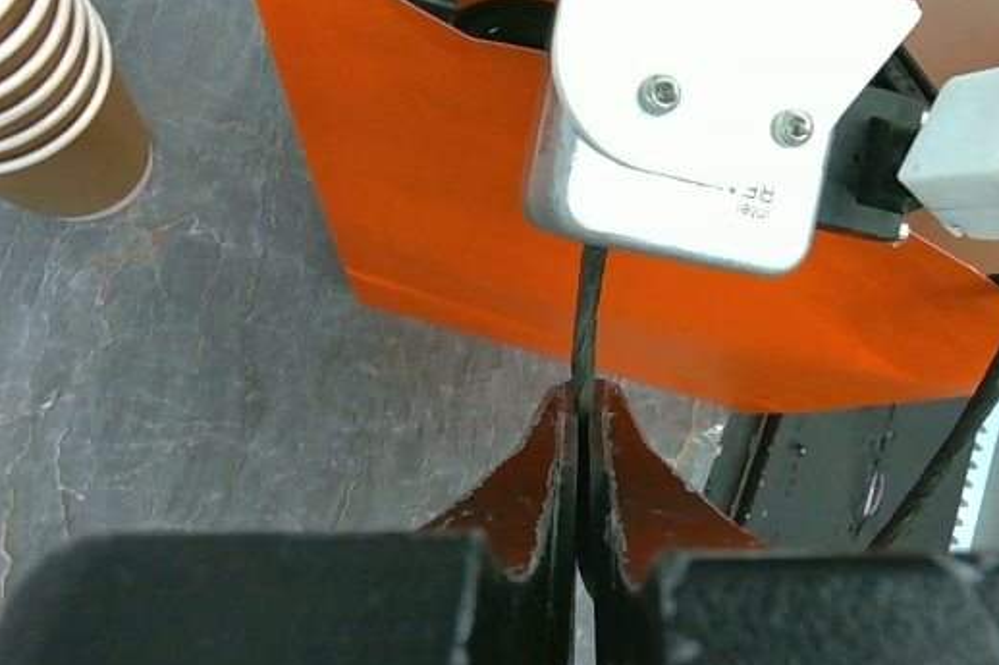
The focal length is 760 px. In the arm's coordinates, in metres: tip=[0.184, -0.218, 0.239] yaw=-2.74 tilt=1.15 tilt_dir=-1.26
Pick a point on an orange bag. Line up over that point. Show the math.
Orange bag: at (415, 112)
Spot straight below the gripper: (507, 465)
Gap right in the image ≈ -0.037 m
Gap up in the image ≈ 0.066 m
Image right, in the arm's axes = (cos(yaw), sin(yaw)) = (cos(-2.74), sin(-2.74)) = (-0.920, -0.391)
Image up, in the arm's axes = (-sin(yaw), cos(yaw)) = (0.391, -0.920)
Move = gap right × image right + gap up × image up = -0.037 × (-0.920, -0.391) + 0.066 × (0.391, -0.920) = (0.060, -0.046) m
Target = tip + move = (0.184, -0.218) + (0.060, -0.046) = (0.244, -0.264) m
Distance to move = √(0.060² + (-0.046)²) = 0.076 m
Lined up to begin with (within 0.02 m)? 0.076 ≥ 0.02, so no
